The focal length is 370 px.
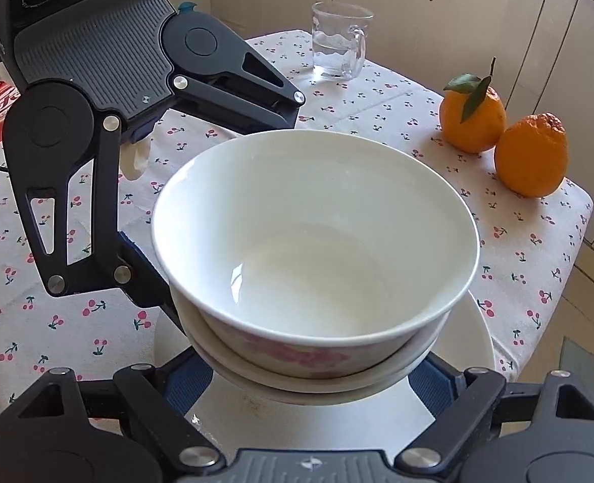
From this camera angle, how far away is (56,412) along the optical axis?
71 mm

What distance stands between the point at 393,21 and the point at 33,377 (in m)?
1.327

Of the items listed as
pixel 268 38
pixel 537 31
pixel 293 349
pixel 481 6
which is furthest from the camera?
pixel 481 6

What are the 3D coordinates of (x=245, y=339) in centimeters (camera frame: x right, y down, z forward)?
(-1.2, 2.3, 8.7)

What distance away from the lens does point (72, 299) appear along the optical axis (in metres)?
0.237

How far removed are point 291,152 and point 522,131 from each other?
0.283 m

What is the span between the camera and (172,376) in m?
0.097

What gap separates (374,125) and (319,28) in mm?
156

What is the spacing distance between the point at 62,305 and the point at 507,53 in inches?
45.90

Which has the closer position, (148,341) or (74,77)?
(74,77)

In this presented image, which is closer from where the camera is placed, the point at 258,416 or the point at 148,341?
the point at 258,416

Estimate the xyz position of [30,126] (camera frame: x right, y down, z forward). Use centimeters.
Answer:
(-10.7, -4.7, 11.8)

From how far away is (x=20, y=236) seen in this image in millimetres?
271

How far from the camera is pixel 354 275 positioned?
5.69 inches

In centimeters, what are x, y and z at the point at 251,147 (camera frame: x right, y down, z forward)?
(-1.8, -3.7, 14.5)

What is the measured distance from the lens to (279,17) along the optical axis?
145.8cm

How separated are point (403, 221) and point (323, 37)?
0.389 meters

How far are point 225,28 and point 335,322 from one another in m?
0.156

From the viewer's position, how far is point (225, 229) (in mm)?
141

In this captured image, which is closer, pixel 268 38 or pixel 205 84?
pixel 205 84

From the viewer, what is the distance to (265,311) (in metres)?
0.133

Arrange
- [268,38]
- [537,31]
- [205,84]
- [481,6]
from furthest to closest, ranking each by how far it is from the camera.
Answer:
1. [481,6]
2. [537,31]
3. [268,38]
4. [205,84]

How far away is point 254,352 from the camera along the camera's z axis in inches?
3.54
